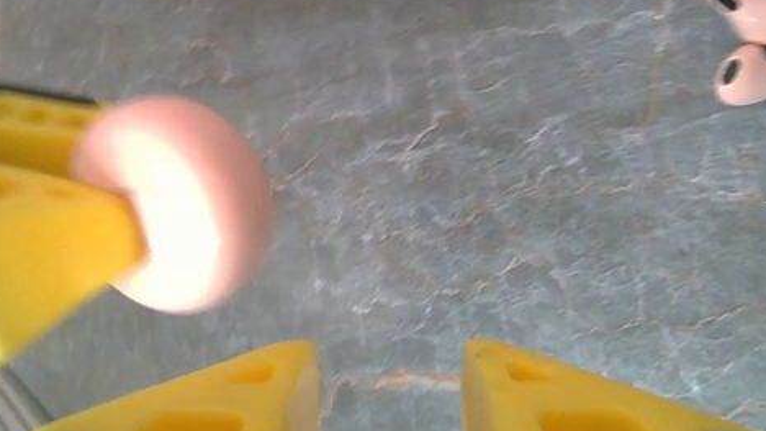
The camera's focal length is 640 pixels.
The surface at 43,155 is 130 mm above the work surface.
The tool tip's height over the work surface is 118 mm.
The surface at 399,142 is 0 mm above the work surface.
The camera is 186 mm above the work surface.
